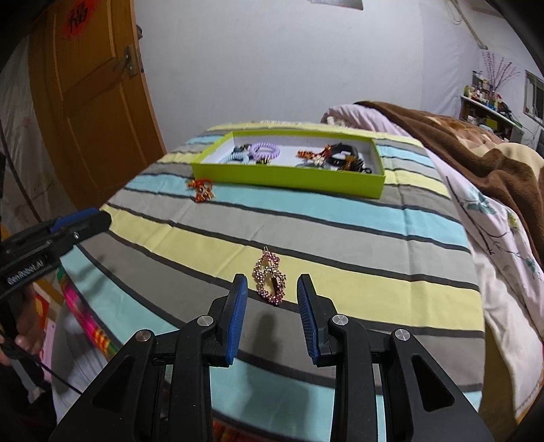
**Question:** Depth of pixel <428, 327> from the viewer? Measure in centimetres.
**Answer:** 11.8 cm

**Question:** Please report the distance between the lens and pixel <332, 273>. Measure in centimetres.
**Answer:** 17.4 cm

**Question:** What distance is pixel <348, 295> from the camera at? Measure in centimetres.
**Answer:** 15.6 cm

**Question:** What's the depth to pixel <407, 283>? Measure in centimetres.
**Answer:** 15.3 cm

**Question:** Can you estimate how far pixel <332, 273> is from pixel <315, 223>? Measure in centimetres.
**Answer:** 6.6 cm

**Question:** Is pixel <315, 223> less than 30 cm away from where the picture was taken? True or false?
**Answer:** true

